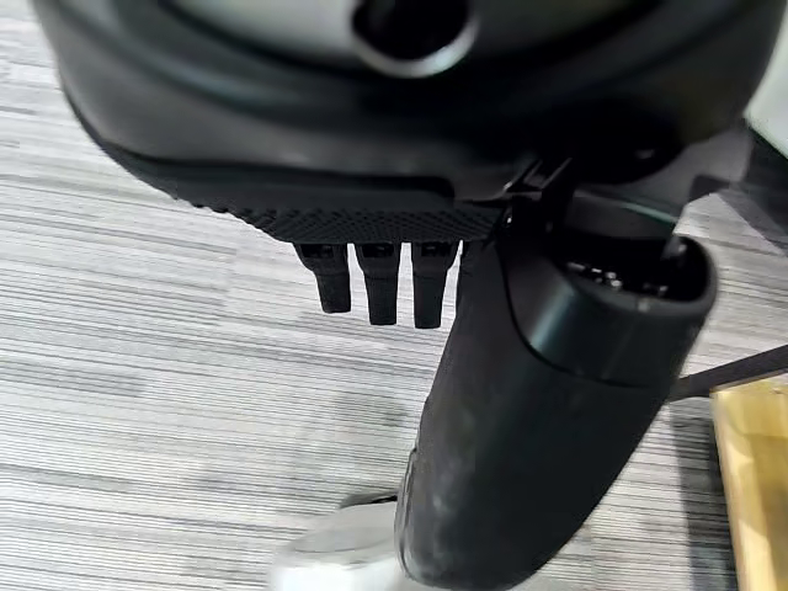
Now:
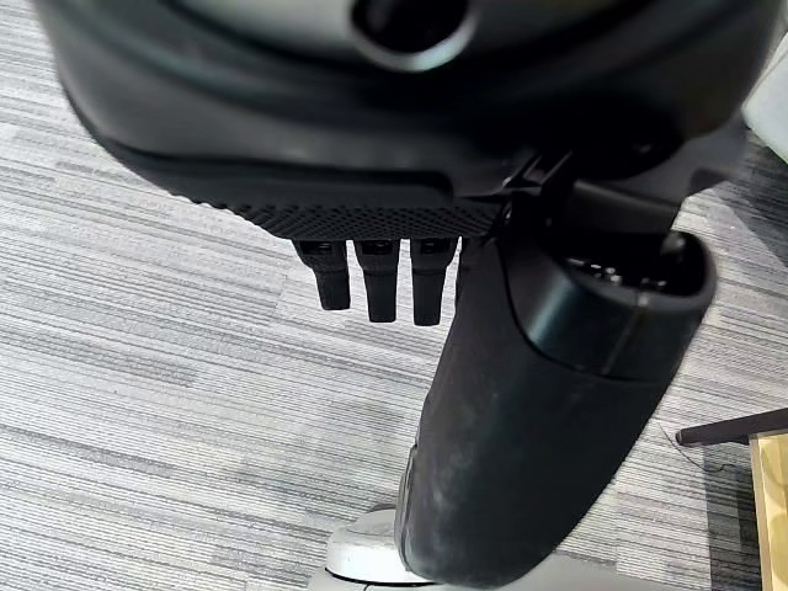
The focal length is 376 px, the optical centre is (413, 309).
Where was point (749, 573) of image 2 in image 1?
[717, 522]
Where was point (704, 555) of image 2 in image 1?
[677, 510]
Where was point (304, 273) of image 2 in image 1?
[254, 267]
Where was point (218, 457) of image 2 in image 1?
[178, 466]
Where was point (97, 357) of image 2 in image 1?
[37, 376]
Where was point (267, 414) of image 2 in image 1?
[226, 417]
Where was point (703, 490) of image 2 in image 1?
[673, 446]
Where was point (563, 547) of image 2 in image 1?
hidden
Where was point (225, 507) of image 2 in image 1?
[193, 517]
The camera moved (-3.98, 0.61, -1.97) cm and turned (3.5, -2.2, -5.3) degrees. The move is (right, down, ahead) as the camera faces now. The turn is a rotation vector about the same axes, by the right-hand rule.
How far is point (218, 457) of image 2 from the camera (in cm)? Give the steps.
Same point in image 1: (178, 466)
Lens distortion: small
With the camera's turn undone = (178, 466) rotated by (-3.5, 2.2, 5.3) degrees = (177, 467)
Parallax in x = 177 - 218 = -41 px
Pixels from centre = 177 - 413 = -236 px
Depth = (focal length * move right - pixels from centre * move ahead) / parallax = (376 * (-3.98) - (-236) * (-1.97)) / (-41) = (-1496.48 - 464.92) / (-41) = -1961.4 / (-41) = 47.8 cm
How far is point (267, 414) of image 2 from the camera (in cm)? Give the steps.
Same point in image 1: (226, 417)
Lens distortion: small
With the camera's turn undone = (226, 417) rotated by (-3.5, 2.2, 5.3) degrees = (230, 423)
Parallax in x = 230 - 267 = -37 px
Pixels from centre = 230 - 413 = -183 px
Depth = (focal length * move right - pixels from centre * move ahead) / parallax = (376 * (-3.98) - (-183) * (-1.97)) / (-37) = (-1496.48 - 360.51) / (-37) = -1856.99 / (-37) = 50.2 cm
